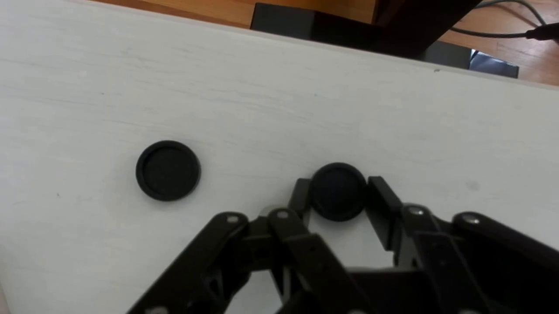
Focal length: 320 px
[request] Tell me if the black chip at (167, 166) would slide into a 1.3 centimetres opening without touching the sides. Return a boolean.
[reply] False
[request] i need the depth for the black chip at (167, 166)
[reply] Roughly 16.2 centimetres.
